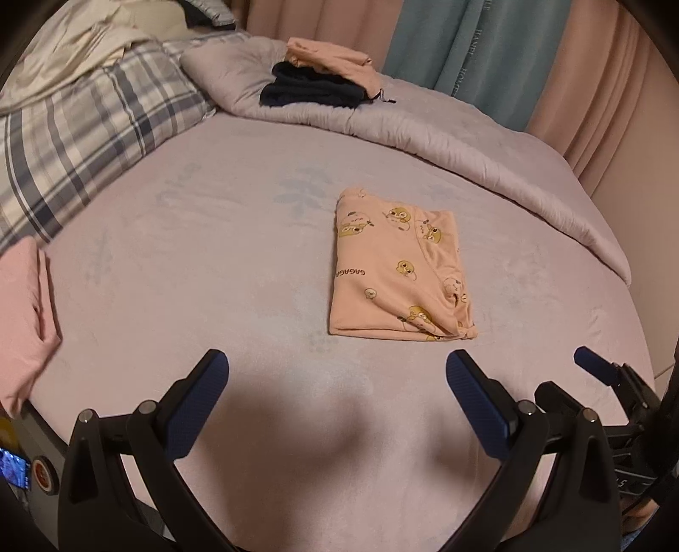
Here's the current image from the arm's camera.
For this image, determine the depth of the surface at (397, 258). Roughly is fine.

32 centimetres.

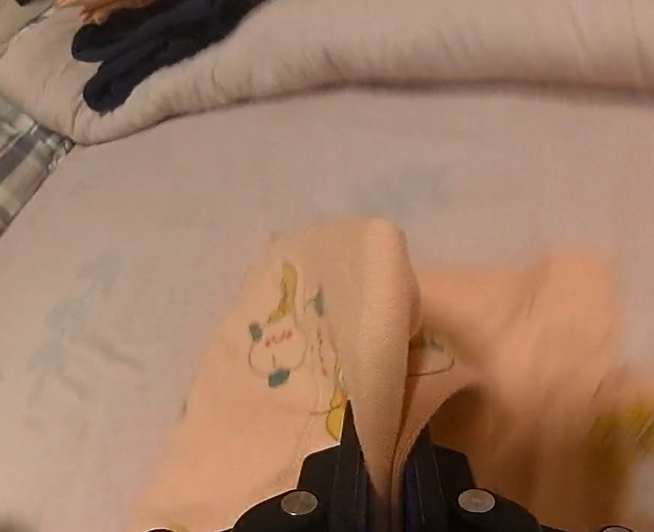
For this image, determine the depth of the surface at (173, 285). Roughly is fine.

32 centimetres.

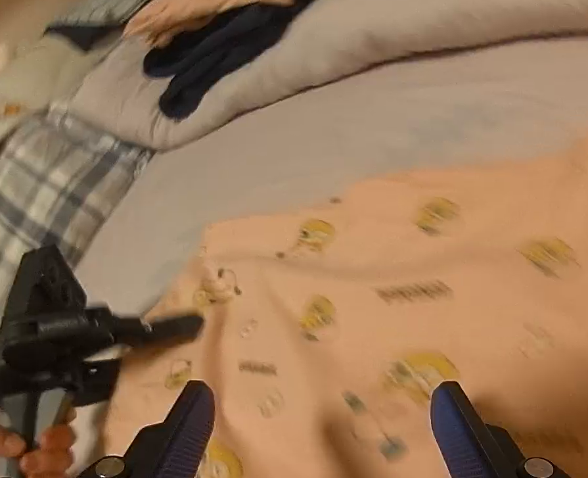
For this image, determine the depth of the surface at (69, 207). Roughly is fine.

65 centimetres.

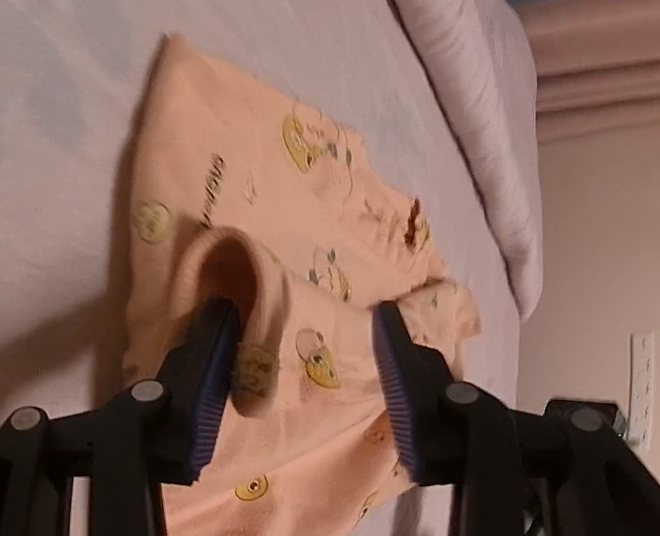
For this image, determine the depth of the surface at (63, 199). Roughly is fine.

10 centimetres.

